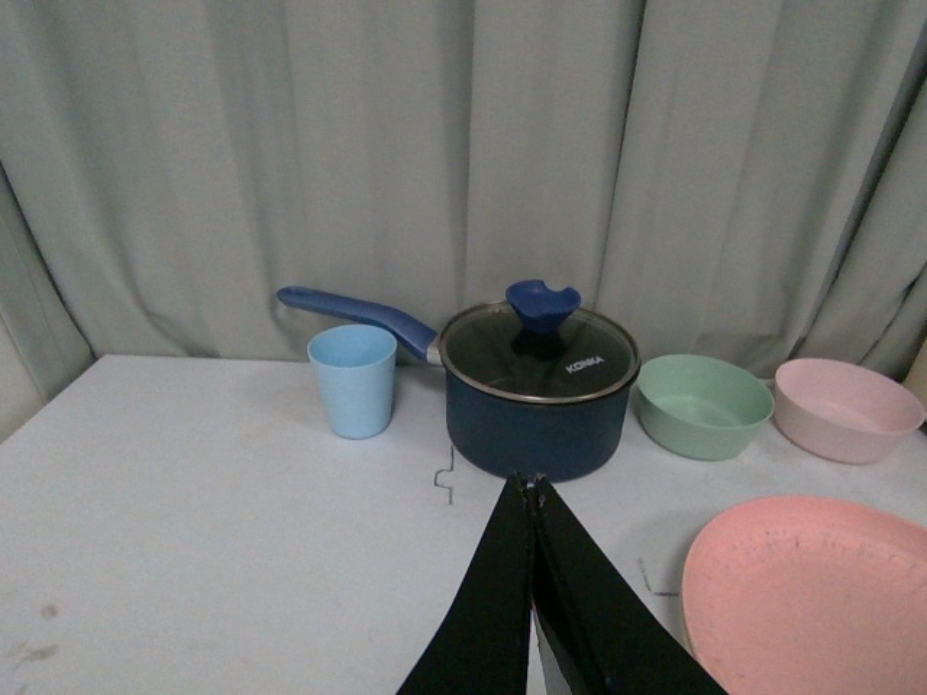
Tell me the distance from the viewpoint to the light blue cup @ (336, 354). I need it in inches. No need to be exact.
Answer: Roughly 21 in
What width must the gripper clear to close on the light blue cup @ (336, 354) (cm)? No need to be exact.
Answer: Roughly 6 cm
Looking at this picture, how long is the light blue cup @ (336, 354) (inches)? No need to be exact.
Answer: Roughly 4 in
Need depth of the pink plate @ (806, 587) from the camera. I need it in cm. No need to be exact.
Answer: Roughly 39 cm
